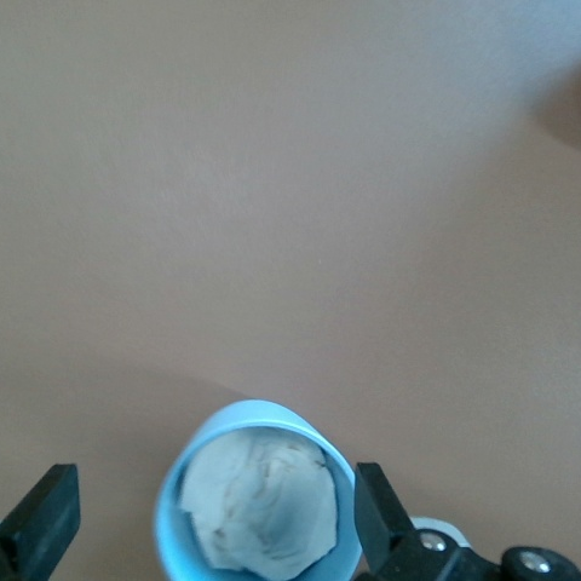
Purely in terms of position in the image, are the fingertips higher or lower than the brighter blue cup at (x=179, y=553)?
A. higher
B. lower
A
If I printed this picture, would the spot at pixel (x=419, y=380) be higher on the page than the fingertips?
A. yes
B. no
A
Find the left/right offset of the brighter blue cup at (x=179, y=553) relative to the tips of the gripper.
1.7 cm to the left
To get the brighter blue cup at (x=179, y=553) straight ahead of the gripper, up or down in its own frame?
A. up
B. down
B
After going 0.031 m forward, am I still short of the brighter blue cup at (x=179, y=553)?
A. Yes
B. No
B
